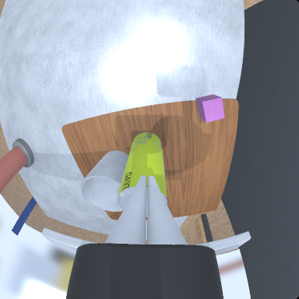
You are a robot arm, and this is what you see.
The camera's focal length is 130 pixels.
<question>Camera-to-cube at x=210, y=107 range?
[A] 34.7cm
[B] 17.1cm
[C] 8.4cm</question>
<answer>[B] 17.1cm</answer>
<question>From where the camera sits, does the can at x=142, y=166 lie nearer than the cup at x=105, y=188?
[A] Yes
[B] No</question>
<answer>[A] Yes</answer>
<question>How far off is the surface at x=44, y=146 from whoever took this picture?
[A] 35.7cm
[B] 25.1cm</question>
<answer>[B] 25.1cm</answer>
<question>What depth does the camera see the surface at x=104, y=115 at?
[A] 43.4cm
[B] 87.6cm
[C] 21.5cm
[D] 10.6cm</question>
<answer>[C] 21.5cm</answer>
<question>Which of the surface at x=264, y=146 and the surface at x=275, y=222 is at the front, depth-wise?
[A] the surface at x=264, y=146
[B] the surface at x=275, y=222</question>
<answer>[B] the surface at x=275, y=222</answer>
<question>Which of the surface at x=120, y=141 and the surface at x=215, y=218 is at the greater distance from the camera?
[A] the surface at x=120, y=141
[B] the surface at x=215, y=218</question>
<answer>[B] the surface at x=215, y=218</answer>
